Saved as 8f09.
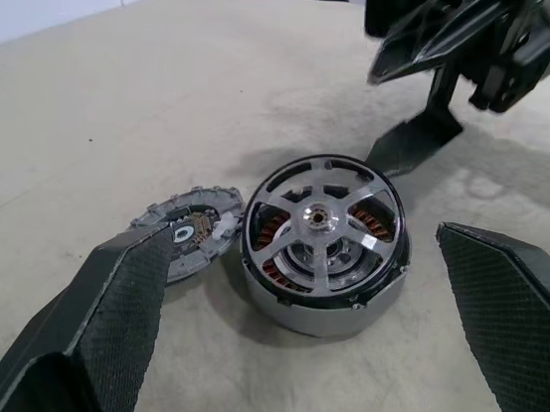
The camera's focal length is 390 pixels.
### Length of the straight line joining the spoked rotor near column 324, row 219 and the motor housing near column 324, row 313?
4.6 cm

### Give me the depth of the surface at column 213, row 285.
19.5 cm

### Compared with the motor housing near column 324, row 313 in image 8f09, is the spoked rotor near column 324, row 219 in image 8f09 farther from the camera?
Yes

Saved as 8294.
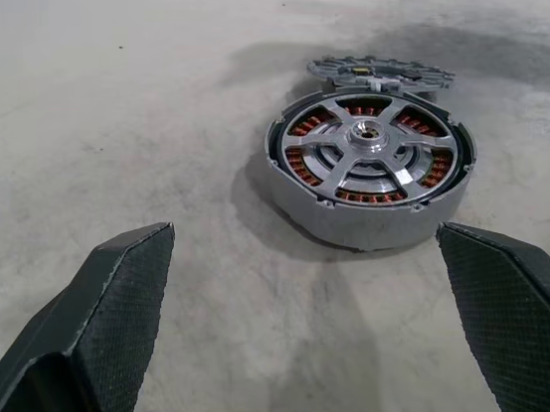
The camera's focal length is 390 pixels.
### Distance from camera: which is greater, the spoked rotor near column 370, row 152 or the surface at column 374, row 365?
The spoked rotor near column 370, row 152

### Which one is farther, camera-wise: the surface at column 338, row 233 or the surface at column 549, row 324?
The surface at column 338, row 233

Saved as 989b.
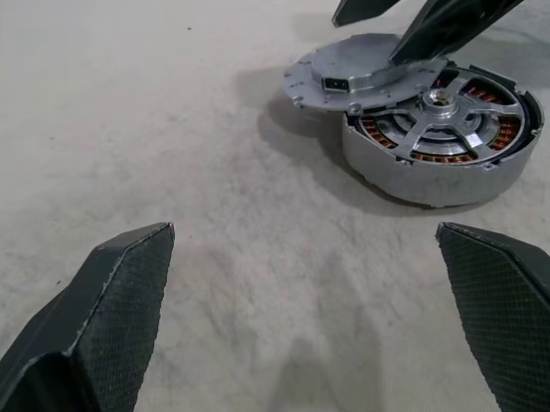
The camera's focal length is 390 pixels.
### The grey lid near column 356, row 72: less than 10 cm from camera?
No

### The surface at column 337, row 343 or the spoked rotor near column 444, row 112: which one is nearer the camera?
The surface at column 337, row 343

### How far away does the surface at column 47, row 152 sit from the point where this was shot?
21.8 cm

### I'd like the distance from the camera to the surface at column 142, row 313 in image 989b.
8.0 cm

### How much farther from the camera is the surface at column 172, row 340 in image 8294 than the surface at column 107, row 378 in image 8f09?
6.0 cm

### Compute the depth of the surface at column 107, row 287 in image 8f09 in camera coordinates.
6.6 cm

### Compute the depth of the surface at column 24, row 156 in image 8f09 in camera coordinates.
30.6 cm

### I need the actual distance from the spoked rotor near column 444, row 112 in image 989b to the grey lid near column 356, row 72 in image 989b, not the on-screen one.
4.1 cm

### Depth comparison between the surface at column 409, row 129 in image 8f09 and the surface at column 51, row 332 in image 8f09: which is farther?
The surface at column 409, row 129 in image 8f09

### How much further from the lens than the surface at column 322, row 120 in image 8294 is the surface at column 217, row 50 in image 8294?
10.8 cm

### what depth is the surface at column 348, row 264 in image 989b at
14.7 cm

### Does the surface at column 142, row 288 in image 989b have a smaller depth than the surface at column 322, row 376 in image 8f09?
Yes

